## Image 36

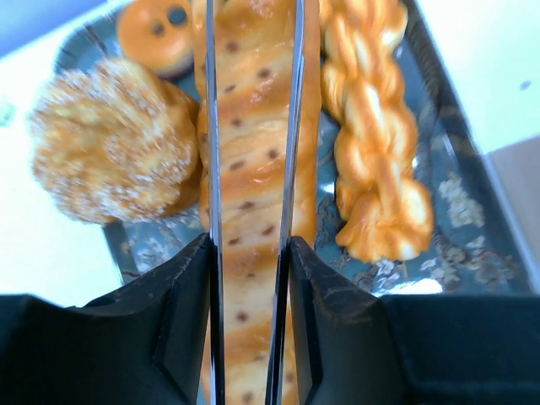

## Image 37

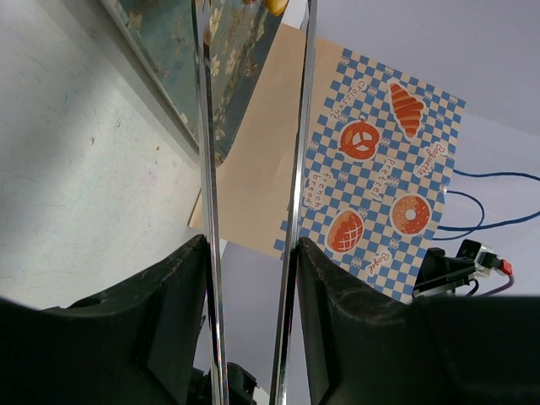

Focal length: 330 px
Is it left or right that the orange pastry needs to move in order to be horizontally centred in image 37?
left
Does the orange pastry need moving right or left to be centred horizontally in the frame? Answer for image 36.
right
